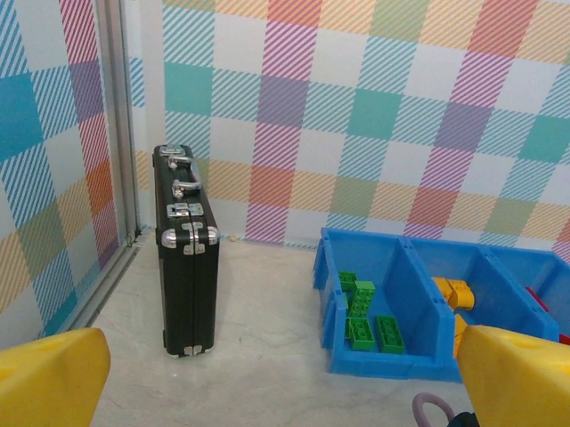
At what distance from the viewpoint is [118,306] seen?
556 millimetres

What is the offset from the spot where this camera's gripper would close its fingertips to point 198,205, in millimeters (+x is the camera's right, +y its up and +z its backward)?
(-102, 46, -339)

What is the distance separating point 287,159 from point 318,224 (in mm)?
166

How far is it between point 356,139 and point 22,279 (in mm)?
588

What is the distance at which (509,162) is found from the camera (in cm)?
70.1

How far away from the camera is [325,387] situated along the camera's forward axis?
480 mm

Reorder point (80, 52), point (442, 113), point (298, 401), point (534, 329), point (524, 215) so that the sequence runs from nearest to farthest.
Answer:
point (298, 401)
point (534, 329)
point (80, 52)
point (442, 113)
point (524, 215)

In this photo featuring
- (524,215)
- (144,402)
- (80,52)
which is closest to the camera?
(144,402)

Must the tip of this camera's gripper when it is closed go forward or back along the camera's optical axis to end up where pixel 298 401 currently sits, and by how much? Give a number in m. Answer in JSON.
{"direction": "forward", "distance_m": 0.364}

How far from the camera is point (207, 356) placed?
0.498 metres

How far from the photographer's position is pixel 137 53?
2.016 ft

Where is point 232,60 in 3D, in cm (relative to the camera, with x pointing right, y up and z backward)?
(-8.5, 27.4, -61.9)

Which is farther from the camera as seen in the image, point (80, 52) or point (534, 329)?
point (80, 52)

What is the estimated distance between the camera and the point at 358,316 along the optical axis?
0.595 metres

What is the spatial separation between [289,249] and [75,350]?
680 mm

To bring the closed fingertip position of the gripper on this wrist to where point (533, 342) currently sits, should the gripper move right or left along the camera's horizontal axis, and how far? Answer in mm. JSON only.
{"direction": "right", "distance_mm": 57}

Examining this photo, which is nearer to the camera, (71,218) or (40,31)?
(40,31)

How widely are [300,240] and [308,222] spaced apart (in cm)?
4.9

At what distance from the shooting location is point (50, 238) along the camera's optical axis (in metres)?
0.507

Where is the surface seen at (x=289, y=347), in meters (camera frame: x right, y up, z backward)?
(0.015, -0.202, -0.531)

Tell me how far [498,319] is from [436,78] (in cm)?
43.0

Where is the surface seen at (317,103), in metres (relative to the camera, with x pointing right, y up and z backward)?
(0.070, 0.208, -0.652)

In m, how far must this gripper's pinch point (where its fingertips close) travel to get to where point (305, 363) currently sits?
0.458

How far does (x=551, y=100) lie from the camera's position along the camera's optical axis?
25.25 inches

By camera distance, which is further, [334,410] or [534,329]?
[534,329]

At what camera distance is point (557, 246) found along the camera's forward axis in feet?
2.610

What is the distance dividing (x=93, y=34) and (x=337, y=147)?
461 mm
